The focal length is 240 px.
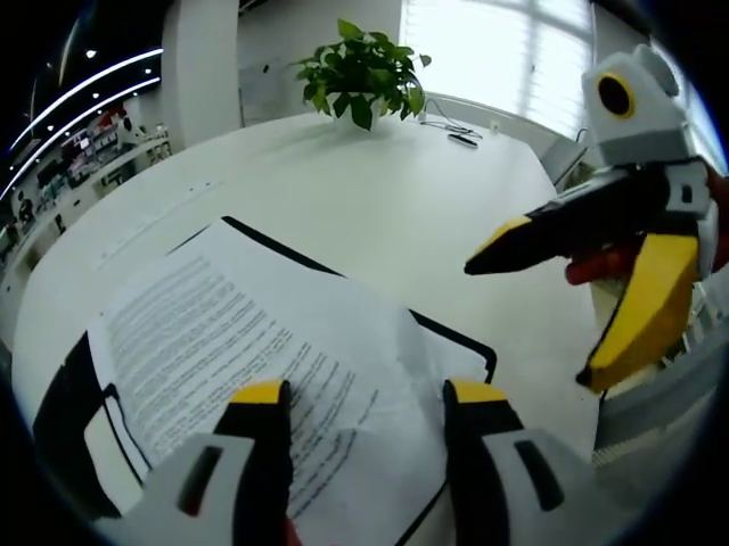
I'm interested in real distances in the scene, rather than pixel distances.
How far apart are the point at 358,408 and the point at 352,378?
0.061ft

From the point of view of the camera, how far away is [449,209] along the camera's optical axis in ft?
0.967

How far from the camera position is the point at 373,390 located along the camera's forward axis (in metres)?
0.119

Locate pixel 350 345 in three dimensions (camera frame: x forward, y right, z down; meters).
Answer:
(0.140, -0.010, 0.044)

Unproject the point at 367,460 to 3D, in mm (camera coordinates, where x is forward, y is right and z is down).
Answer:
(91, 0, 91)

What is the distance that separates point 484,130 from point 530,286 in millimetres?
1456

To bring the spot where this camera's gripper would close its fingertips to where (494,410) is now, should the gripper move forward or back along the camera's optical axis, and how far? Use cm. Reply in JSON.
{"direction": "back", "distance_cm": 4.5}

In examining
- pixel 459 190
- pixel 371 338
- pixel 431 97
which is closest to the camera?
pixel 371 338

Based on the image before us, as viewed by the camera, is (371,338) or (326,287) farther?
(326,287)

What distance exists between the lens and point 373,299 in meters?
0.169

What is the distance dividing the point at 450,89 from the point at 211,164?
2.112m

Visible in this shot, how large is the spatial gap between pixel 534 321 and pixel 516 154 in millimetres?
885

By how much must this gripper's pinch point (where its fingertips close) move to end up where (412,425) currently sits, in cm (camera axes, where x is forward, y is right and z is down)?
(-1.1, 2.0, 2.1)

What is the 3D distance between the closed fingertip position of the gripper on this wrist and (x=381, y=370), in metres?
0.014

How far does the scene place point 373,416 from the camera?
10.8 centimetres

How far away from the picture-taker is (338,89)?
49.6 cm

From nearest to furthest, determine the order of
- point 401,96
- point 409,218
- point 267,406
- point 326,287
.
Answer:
1. point 267,406
2. point 326,287
3. point 409,218
4. point 401,96

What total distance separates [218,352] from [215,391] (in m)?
0.028

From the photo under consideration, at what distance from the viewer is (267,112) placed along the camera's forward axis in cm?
241.5

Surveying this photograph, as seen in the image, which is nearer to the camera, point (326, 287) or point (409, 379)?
point (409, 379)

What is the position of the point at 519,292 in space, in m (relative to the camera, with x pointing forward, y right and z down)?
(0.193, 0.144, 0.019)

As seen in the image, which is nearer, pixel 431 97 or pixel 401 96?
pixel 401 96

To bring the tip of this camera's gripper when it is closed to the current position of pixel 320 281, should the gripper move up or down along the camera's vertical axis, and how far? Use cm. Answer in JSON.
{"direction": "up", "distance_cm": 5.2}

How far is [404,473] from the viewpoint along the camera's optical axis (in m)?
0.085

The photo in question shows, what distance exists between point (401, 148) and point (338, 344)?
0.512 meters

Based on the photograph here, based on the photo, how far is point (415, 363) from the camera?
0.131m

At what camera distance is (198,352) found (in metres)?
0.125
